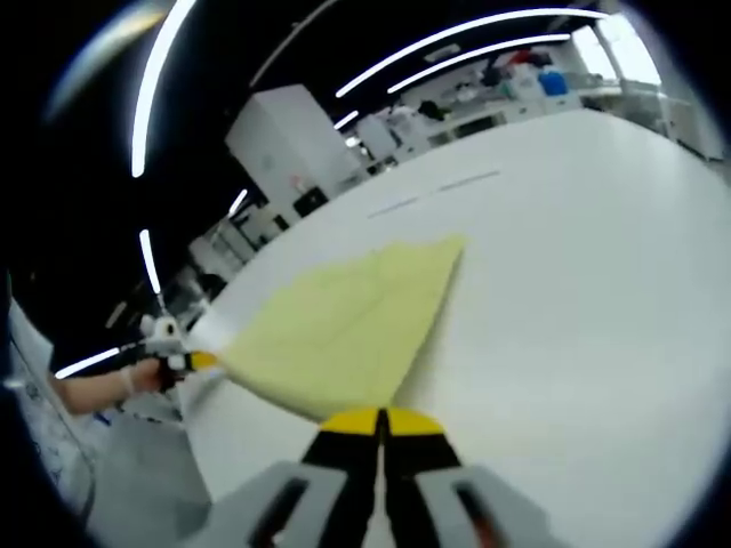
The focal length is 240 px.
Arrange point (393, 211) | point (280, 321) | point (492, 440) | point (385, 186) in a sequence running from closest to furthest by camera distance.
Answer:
point (492, 440), point (280, 321), point (393, 211), point (385, 186)

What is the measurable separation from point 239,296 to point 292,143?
7.664ft

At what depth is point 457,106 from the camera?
3802 millimetres

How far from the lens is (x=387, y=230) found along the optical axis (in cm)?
40.0

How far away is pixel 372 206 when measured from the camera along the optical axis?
0.60m

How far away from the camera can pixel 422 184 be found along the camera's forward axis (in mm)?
512

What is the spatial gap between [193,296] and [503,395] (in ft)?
20.78

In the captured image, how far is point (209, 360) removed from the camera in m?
0.32

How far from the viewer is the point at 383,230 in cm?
41.4

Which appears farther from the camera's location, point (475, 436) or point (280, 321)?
point (280, 321)

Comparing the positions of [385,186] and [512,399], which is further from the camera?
[385,186]

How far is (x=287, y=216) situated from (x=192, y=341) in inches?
100.19

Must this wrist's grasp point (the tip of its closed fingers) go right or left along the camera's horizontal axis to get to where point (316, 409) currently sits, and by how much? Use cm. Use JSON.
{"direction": "left", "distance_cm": 5.7}

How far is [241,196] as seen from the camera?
482.2cm

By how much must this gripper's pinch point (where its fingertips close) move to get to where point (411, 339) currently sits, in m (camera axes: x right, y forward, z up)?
(0.013, 0.034, 0.024)

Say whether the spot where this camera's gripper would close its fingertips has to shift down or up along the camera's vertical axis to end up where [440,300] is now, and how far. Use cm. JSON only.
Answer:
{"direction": "up", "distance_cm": 5.0}

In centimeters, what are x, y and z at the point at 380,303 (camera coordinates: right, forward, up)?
(0.4, 21.4, -0.8)

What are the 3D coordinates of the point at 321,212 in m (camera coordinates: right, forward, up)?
(-0.274, 1.129, 0.406)

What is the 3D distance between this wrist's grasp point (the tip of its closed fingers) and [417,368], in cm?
3.5

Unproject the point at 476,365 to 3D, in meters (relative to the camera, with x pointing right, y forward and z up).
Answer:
(0.062, 0.134, -0.044)

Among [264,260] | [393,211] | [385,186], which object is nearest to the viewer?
[393,211]

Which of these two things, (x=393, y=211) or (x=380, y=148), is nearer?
(x=393, y=211)

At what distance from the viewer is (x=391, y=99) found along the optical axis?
186.84 inches

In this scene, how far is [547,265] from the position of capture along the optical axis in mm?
152

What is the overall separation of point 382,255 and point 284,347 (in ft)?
0.53

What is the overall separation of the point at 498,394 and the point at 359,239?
38.6 centimetres

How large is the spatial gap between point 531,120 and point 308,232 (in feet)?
3.10
